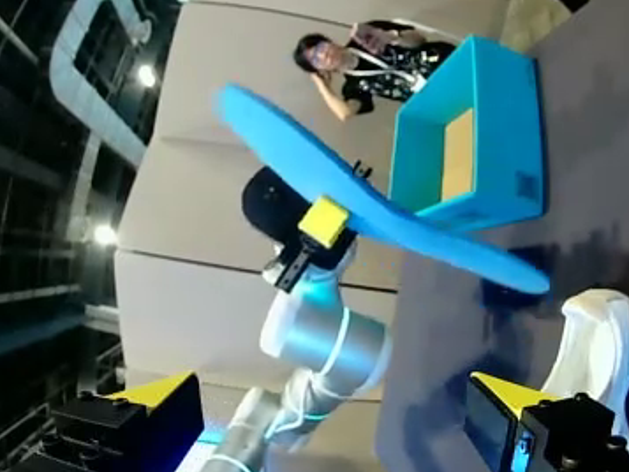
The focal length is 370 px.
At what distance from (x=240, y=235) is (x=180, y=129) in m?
0.703

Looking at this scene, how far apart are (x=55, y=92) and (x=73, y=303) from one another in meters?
3.407

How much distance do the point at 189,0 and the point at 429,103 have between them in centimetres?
167.0

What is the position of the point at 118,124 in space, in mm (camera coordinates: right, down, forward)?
(-3266, -1862, 5371)

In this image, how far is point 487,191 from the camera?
490 millimetres

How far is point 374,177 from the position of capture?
6.710ft

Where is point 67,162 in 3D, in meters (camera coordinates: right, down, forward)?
(-3.855, -1.151, 4.784)

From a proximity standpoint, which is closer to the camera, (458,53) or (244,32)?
(458,53)

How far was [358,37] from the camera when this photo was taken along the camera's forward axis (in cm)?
150.8

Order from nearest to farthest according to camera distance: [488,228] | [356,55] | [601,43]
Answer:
[601,43]
[488,228]
[356,55]

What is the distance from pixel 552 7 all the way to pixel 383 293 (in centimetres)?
180.2

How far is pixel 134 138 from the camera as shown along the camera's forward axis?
215.69 inches

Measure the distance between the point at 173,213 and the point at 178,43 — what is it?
96.1 cm

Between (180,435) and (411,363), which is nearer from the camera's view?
(180,435)

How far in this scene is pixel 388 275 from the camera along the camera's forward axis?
1864 mm

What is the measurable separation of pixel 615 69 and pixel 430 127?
550mm

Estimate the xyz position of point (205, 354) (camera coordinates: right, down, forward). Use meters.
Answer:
(-0.599, 0.640, 1.884)

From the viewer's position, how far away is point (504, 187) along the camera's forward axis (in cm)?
49.7

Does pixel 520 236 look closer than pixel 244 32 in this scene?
Yes

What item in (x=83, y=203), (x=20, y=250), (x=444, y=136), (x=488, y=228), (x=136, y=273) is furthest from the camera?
(x=83, y=203)

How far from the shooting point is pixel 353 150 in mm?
2003

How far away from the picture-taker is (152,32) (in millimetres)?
5059

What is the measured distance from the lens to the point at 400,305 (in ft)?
3.363
